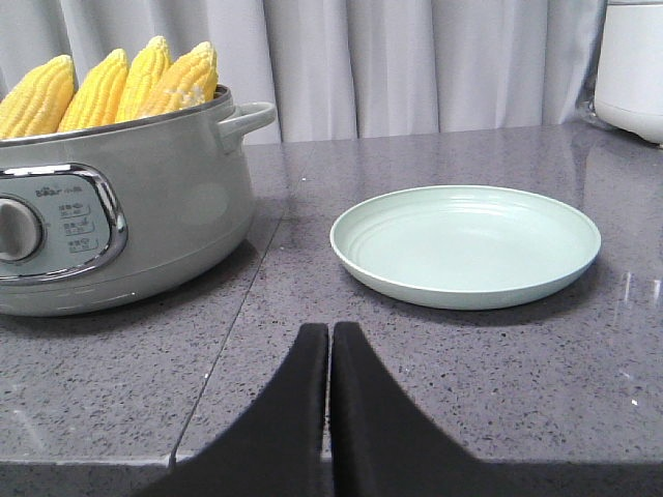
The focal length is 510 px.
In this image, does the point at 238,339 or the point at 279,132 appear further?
the point at 279,132

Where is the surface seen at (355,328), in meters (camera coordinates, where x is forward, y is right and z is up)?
(0.111, 0.005, -0.021)

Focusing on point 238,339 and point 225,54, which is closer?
point 238,339

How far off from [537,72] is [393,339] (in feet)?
1.97

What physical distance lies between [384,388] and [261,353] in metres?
0.24

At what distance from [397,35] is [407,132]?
5.69 inches

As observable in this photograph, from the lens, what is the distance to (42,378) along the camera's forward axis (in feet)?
1.04

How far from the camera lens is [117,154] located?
0.33 meters

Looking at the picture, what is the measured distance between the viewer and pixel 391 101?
809 millimetres

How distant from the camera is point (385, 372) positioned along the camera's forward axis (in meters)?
0.09

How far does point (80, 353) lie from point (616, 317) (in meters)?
0.34

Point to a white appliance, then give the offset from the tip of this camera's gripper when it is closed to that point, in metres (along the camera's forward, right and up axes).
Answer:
[632,67], offset (0.502, 0.362, 0.229)

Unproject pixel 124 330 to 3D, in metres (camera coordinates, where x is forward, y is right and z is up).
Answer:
(0.357, -0.142, -0.067)

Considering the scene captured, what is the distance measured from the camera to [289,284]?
398 mm

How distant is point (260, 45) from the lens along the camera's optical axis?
2.535 feet

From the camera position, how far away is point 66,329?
0.36 meters

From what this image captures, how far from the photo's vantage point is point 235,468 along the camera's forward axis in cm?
6.3

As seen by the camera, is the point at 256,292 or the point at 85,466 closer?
the point at 85,466

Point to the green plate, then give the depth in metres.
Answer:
(466, 243), 0.419 metres
